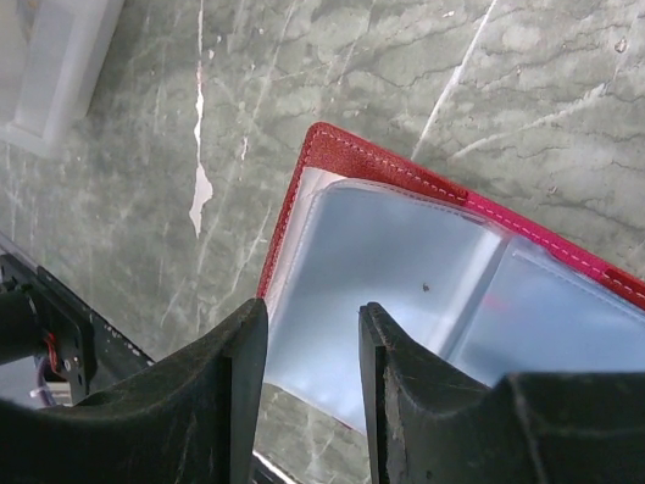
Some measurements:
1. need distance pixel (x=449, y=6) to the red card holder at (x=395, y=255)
Approximately 0.077 meters.
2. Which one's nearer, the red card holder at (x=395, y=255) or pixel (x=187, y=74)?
Pretty sure it's the red card holder at (x=395, y=255).
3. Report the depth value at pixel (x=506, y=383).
Pixel (x=506, y=383) sits about 0.038 meters away.
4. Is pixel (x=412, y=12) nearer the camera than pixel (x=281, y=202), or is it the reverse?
Pixel (x=412, y=12) is the nearer one.
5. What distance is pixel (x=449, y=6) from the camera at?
Around 0.144 meters.
